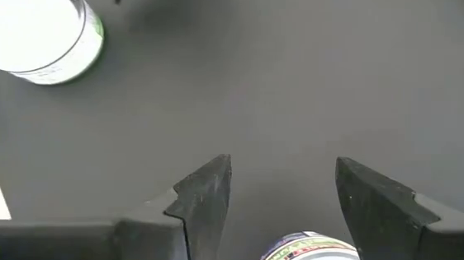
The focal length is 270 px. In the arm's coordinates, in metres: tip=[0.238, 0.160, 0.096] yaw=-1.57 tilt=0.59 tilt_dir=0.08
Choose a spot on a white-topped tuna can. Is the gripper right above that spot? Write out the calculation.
White-topped tuna can: at (44, 27)
Spot straight below the gripper: (280, 173)
Error right in the picture: about -0.184 m
Error up in the picture: about 0.109 m
Picture right, in the arm's axes = (cos(yaw), sin(yaw)) = (cos(-1.57), sin(-1.57)) = (0.001, -1.000)
Picture up, in the arm's axes = (-sin(yaw), cos(yaw)) = (1.000, 0.001)
Move = error right * picture right + error up * picture up = -0.184 * (0.001, -1.000) + 0.109 * (1.000, 0.001) = (0.109, 0.184) m
New position = tip + move = (0.238, 0.160) + (0.109, 0.184) = (0.347, 0.344) m
Length of the move = sqrt(0.109^2 + 0.184^2) = 0.214 m
Lined up (within 0.02 m)? 0.214 >= 0.02, so no
